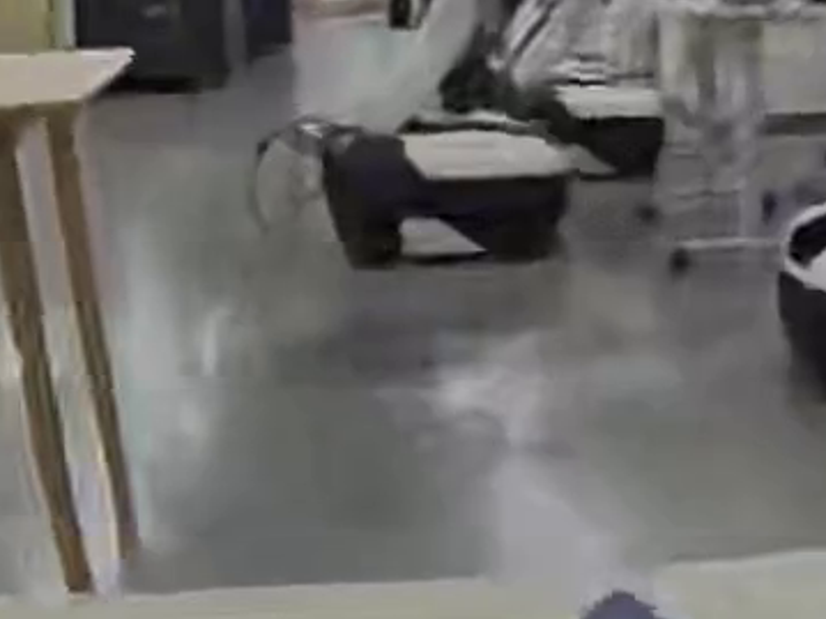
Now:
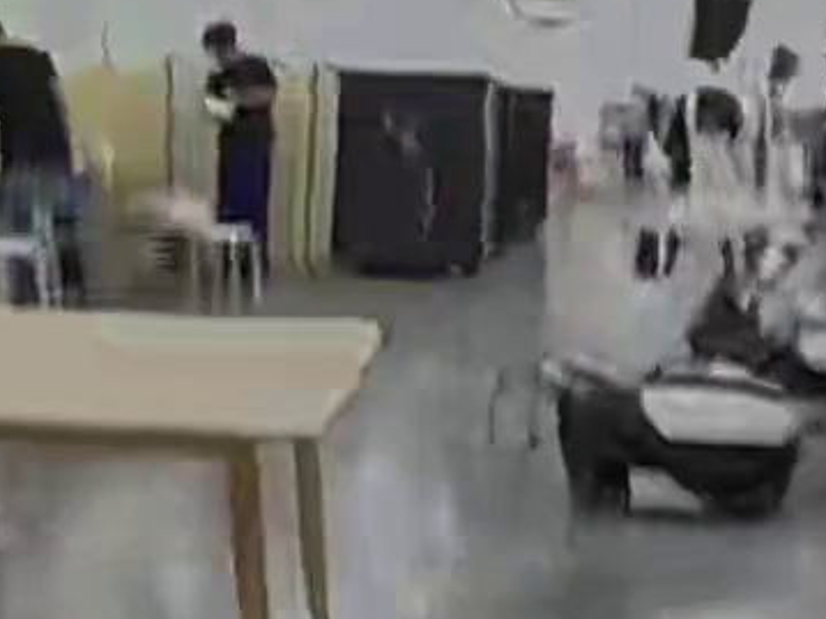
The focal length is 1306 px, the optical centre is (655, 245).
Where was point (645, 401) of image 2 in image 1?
[409, 149]
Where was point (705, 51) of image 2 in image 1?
out of view
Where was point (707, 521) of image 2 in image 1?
[483, 260]
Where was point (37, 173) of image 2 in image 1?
out of view
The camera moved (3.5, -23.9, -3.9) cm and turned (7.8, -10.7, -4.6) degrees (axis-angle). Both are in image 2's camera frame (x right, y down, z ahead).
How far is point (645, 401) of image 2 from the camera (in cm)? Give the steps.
In image 1: (409, 149)
Lens distortion: small
Corrected for the turn = (409, 149) rotated by (-7.8, 10.7, 4.6) degrees = (657, 318)
Disparity in y = 318 − 401 = -83 px
Pixels from centre = 318 − 245 = 73 px
Depth = (focal length × move down − pixels from centre × move ahead) / disparity = (1306 × (-23.9) − 73 × (-3.9)) / (-83) = (-31213.4 − (-284.7)) / (-83) = -30928.7 / (-83) = 372.6 cm
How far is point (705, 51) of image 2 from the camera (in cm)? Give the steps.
In image 1: out of view, so can't triangulate
Estimated depth ≈ 378.4 cm
